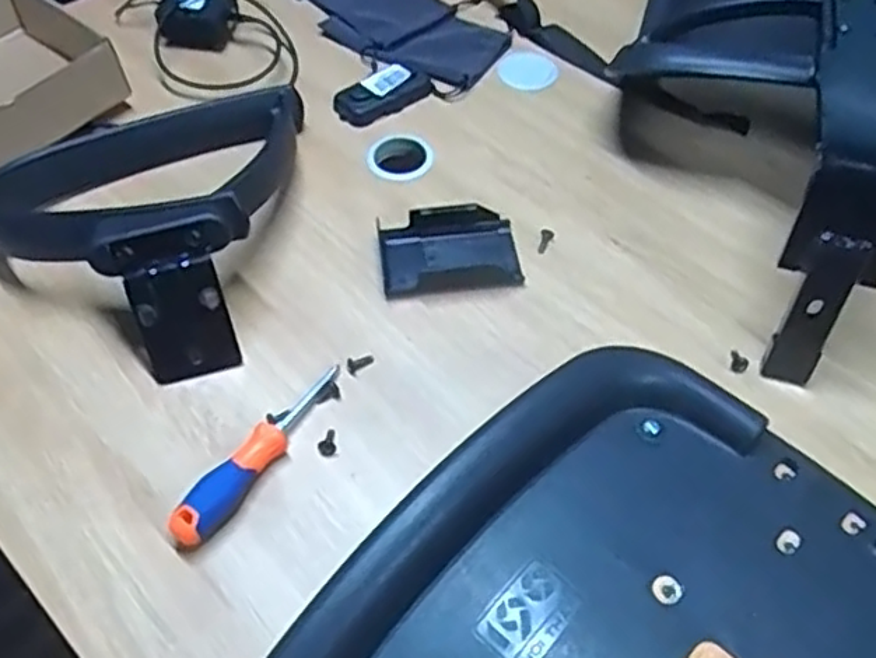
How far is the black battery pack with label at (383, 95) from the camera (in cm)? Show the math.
Opposite edges: (340, 118), (423, 74)
Physical span across the line of sight ≈ 10.3 cm
Span in the image = √((423 − 340)² + (118 − 74)²) = 94 px
Focal length ≈ 810 px
Depth = focal length × physical span / span in the image = 810 × 10.3 / 94 = 88.8 cm
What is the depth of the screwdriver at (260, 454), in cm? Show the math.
Opposite edges: (340, 369), (172, 538)
Physical span across the line of sight ≈ 18.5 cm
Span in the image = √((340 − 172)² + (538 − 369)²) = 238 px
Depth = focal length × physical span / span in the image = 810 × 18.5 / 238 = 63.0 cm
